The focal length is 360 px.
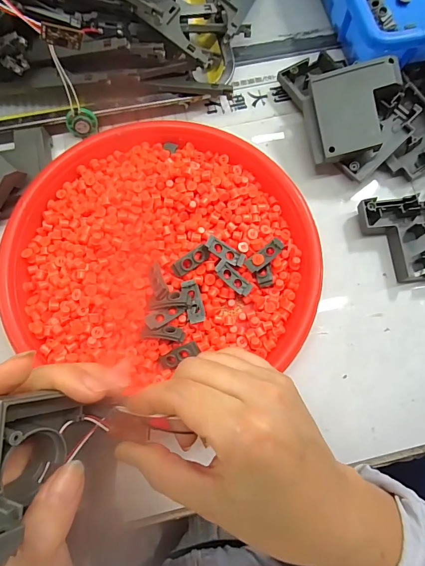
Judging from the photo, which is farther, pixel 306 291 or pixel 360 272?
pixel 360 272

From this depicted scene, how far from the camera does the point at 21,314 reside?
11.08 inches

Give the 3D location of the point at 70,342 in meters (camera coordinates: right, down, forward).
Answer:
(-0.109, 0.045, 0.276)

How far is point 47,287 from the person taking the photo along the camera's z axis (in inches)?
11.40

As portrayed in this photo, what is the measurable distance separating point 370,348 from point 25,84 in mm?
394

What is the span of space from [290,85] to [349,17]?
0.084 m

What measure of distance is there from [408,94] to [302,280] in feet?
0.691

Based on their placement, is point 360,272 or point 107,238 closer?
point 107,238

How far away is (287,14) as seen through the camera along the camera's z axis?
0.406 meters

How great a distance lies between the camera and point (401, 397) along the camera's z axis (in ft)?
0.969

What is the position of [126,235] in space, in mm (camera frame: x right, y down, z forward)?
(-71, -39, 297)

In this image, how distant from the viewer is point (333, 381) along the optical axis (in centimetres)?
30.0

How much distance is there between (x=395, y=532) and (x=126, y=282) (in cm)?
23.4

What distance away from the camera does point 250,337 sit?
0.291m

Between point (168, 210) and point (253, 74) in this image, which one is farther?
point (253, 74)

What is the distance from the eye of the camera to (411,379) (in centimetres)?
29.9

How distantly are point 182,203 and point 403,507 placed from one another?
255mm

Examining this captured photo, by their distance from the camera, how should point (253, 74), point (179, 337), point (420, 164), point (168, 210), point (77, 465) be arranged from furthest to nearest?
point (253, 74)
point (420, 164)
point (168, 210)
point (179, 337)
point (77, 465)

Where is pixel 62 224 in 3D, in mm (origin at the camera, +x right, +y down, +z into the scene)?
(-126, -49, 302)

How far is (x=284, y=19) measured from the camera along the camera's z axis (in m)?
0.404

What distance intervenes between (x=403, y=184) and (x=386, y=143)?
4.7 centimetres

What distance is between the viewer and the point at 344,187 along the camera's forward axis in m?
0.345

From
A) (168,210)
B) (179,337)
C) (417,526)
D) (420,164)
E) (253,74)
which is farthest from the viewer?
(253,74)
